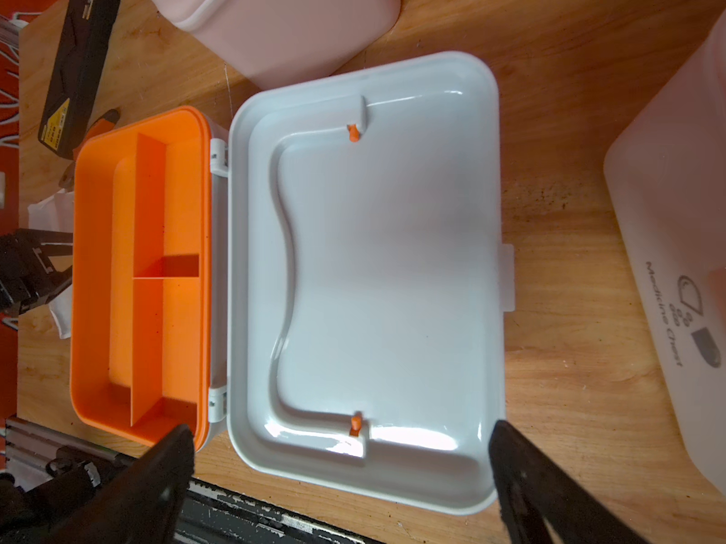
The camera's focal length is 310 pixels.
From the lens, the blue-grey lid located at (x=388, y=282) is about 19 cm away.
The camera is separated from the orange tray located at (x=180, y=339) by 23 cm.
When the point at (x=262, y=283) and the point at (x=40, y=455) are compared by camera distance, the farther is the point at (x=40, y=455).
